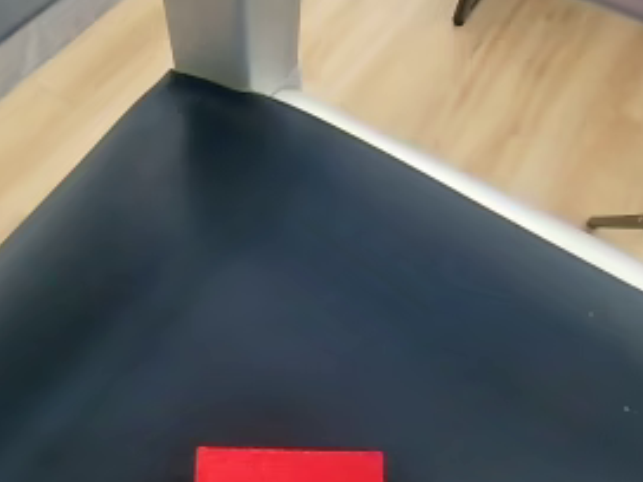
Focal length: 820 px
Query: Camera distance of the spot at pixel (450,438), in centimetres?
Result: The depth is 16.9 cm.
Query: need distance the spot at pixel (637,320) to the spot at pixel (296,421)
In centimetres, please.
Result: Roughly 8.1 cm.
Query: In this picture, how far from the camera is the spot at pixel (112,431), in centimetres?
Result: 16.5 cm or so.
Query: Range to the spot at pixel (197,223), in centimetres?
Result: The spot at pixel (197,223) sits about 19.7 cm away.
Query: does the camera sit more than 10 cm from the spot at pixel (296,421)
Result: Yes
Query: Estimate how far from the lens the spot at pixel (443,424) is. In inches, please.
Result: That's 6.7 in.
